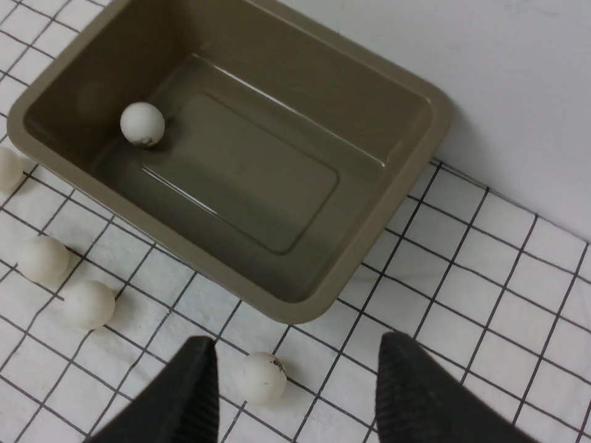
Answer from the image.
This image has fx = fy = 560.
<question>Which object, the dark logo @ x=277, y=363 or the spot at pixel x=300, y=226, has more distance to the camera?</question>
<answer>the spot at pixel x=300, y=226</answer>
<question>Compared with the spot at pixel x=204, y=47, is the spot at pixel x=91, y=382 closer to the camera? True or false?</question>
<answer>true</answer>
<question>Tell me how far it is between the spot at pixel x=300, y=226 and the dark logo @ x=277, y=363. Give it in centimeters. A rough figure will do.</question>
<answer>13 centimeters</answer>
